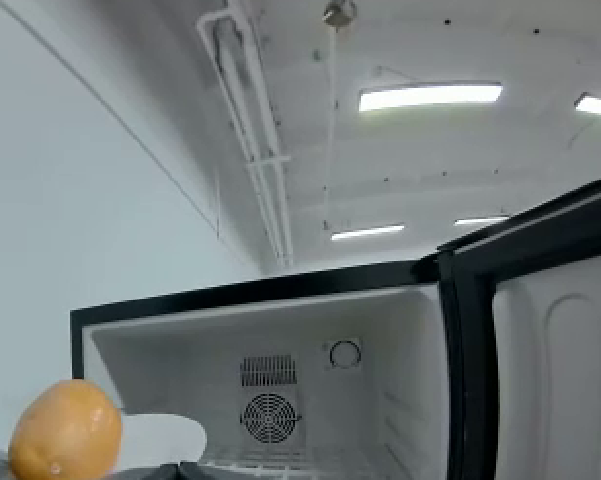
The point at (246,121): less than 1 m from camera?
No.

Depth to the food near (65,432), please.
0.11 m.

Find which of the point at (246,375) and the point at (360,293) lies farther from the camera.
The point at (246,375).

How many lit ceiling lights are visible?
Four lit ceiling lights are visible.

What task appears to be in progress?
Placing or retrieving an item at an open refrigerator

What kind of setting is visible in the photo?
The setting is an indoor room with a white ceiling, exposed pipes and an open refrigerator-like appliance.

